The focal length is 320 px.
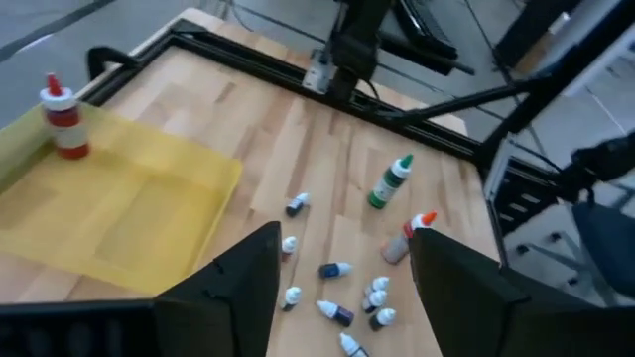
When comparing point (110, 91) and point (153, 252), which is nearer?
point (153, 252)

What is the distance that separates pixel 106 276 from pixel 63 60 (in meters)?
1.897

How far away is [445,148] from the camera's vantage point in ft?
2.430

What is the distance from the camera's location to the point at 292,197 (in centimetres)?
51.0

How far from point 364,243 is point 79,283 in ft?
1.195

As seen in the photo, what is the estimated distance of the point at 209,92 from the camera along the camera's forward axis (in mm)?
603

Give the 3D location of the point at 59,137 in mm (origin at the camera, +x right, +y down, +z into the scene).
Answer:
(-323, -55, 393)

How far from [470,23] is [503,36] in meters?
0.904

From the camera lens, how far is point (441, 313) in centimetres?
8.5

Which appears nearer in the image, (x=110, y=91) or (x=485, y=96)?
(x=110, y=91)

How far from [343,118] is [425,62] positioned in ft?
1.449

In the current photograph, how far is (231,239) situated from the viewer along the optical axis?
1.414 ft

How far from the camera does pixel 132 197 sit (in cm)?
42.1

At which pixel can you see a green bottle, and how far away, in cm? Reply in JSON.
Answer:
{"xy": [389, 183], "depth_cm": 51.5}

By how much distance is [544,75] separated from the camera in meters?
0.588

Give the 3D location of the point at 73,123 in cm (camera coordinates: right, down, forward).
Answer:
(-30.3, -7.2, 39.1)

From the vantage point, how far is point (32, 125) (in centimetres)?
38.3

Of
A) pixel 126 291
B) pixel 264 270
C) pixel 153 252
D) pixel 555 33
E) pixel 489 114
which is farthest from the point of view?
pixel 555 33
